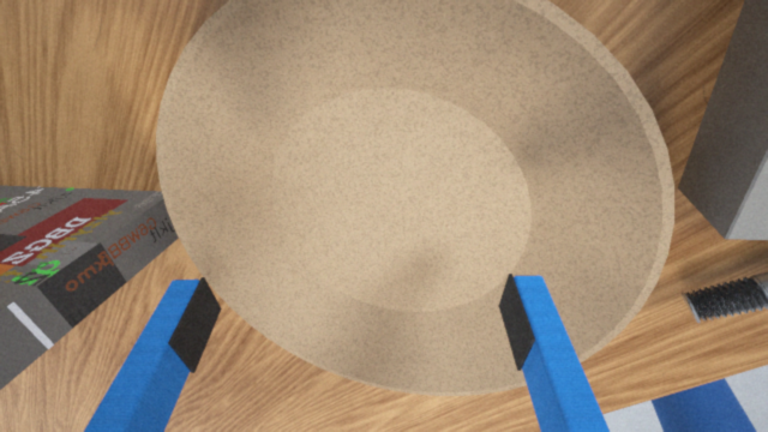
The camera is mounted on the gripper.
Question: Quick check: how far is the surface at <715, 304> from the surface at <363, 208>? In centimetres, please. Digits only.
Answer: 13.3

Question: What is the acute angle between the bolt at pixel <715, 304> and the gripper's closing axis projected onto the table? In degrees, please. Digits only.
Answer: 35

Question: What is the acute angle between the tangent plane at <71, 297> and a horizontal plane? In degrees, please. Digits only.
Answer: 90

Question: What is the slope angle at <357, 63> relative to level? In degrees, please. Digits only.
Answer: 34

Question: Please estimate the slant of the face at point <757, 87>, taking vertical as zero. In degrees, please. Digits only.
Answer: 0

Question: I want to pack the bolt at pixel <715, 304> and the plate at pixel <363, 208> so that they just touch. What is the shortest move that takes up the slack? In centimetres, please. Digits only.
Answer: 2.4

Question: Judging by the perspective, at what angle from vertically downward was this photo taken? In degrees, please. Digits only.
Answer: 36

